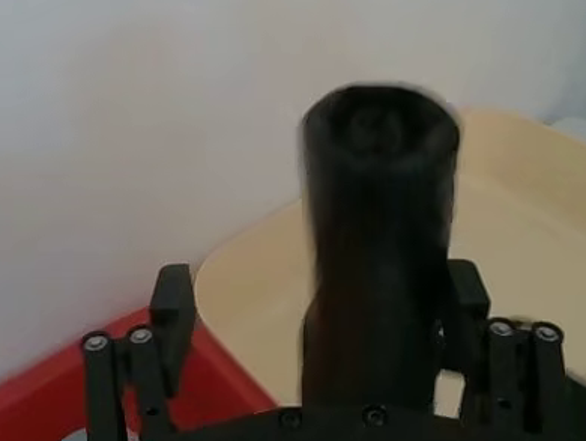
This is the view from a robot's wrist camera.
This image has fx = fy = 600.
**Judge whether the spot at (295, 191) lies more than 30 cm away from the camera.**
Yes.

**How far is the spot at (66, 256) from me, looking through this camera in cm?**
32.6

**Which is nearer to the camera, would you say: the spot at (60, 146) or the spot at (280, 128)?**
spot at (60, 146)

